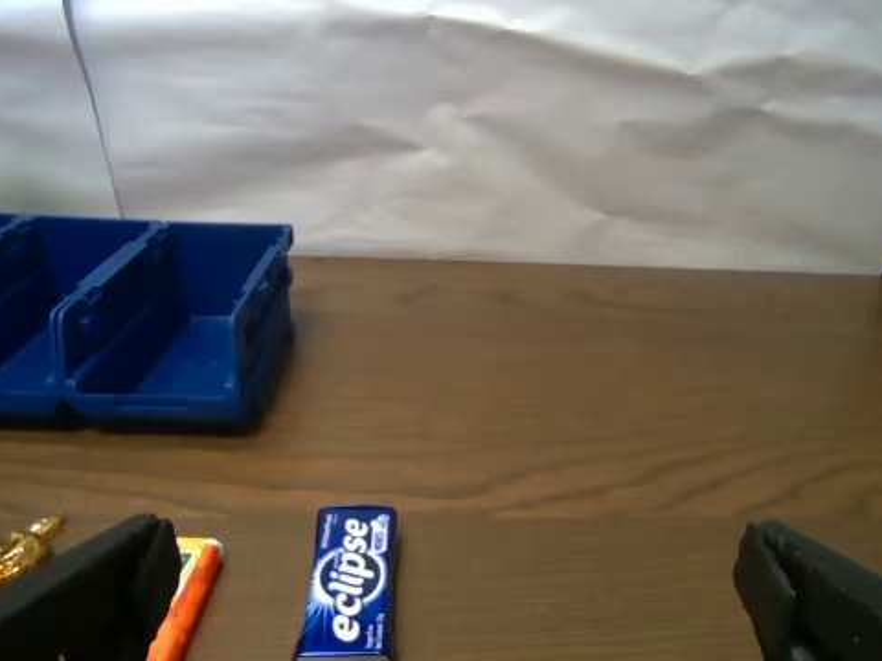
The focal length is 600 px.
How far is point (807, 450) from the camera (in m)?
0.40
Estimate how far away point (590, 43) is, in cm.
52.5
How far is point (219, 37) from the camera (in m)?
0.49
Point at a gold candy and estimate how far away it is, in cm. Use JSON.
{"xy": [19, 551], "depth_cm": 27.3}
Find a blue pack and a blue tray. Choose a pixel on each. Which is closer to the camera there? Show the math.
Blue pack: pixel (350, 590), depth: about 25.6 cm
Blue tray: pixel (113, 320), depth: about 37.6 cm
Comparison: 25.6 < 37.6
Closer to the camera: blue pack
